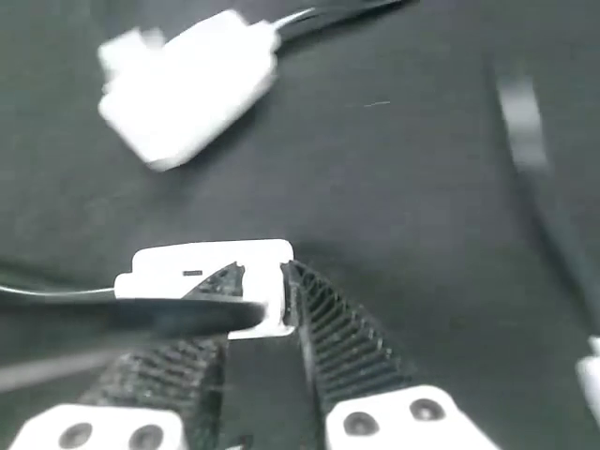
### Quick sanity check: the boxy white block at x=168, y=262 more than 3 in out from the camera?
Yes.

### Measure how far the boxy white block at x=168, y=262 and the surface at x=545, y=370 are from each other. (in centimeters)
Just about 14.9 cm.

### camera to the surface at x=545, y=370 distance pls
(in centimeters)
16.7 cm.

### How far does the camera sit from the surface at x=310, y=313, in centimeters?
Somewhere near 10.6 cm.

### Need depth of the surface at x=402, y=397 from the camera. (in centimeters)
I'd say 7.8 cm.

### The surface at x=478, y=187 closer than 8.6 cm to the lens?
No.

